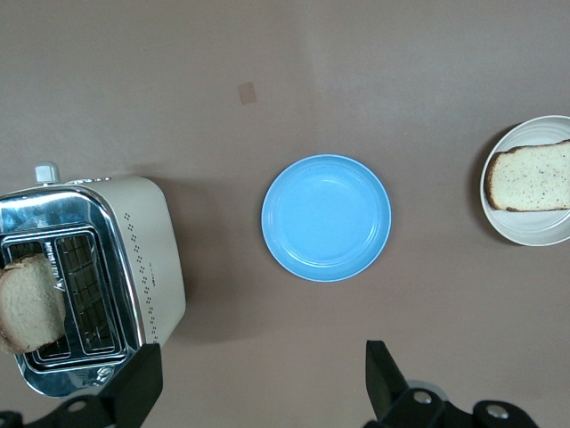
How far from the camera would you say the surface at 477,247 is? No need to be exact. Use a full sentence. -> The distance between the lens and the surface at 477,247 is 0.56 meters.
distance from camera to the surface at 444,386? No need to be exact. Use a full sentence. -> The surface at 444,386 appears at a camera distance of 0.61 meters.
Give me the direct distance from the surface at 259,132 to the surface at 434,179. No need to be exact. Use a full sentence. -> In the real scene, the surface at 259,132 and the surface at 434,179 are separated by 0.28 meters, point to point.
